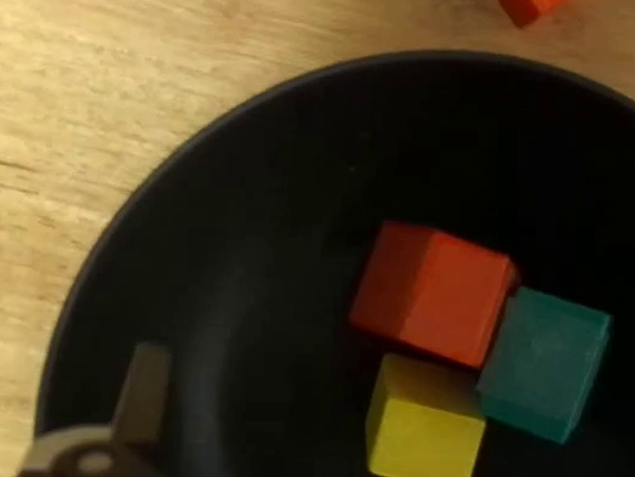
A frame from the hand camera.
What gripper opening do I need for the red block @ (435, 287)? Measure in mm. Approximately 37 mm.
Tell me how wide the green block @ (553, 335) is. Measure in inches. Approximately 1.0 in.
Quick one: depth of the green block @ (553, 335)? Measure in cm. Approximately 21.7 cm.
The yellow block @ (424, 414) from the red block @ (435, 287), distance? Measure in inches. Approximately 1.3 in.
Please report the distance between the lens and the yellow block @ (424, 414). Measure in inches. Approximately 8.9 in.
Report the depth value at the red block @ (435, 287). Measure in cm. Approximately 21.5 cm.
